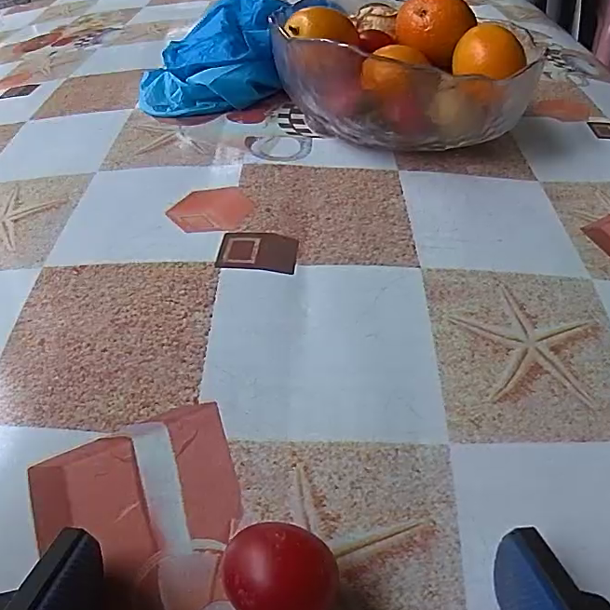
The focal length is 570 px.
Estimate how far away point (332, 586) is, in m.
0.102
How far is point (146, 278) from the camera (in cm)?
17.6
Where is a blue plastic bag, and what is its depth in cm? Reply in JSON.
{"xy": [220, 68], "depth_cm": 24.6}
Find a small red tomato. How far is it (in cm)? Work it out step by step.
Location: (277, 568)
Edge pixels: (223, 578), (337, 578)
Size in the image = 337 - 223 = 114 px
True size ≈ 2.2 cm
Distance = focal length · true size / size in the image = 570 · 2.2 / 114 = 11.0 cm
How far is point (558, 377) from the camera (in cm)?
15.0
